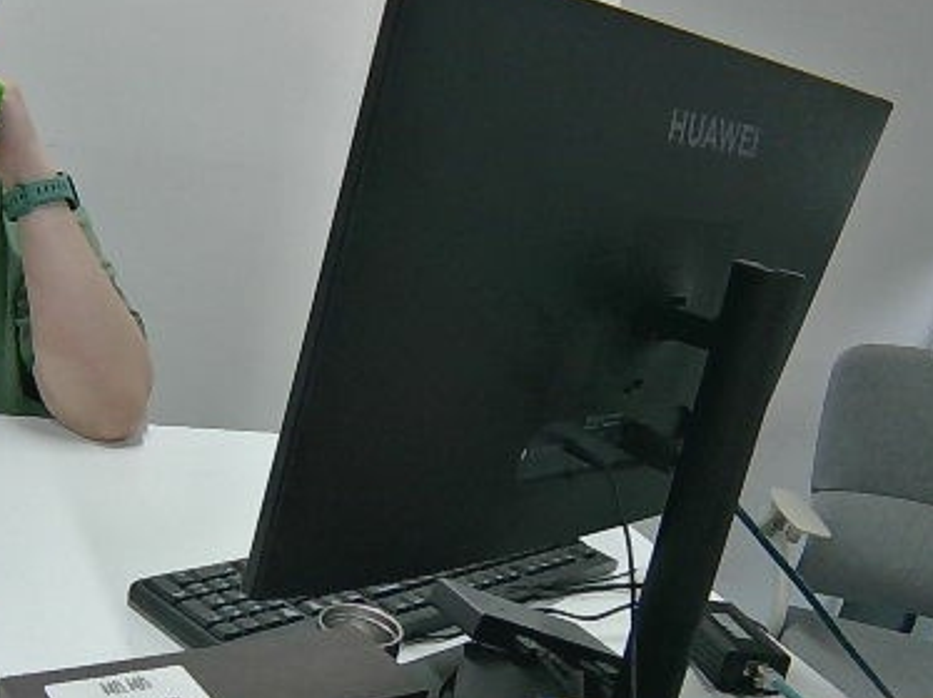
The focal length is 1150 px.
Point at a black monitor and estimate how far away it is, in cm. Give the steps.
Pixel: (594, 200)
Edge pixels: (493, 556), (647, 20)
Size in pixels = √((647 - 493)² + (556 - 20)²) = 558 px
Actual size ≈ 30.9 cm
Distance from the camera = focal length × actual size / size in pixels = 1150 × 30.9 / 558 = 63.7 cm
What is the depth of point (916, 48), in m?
2.02
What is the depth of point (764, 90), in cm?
69.5
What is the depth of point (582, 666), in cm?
79.6
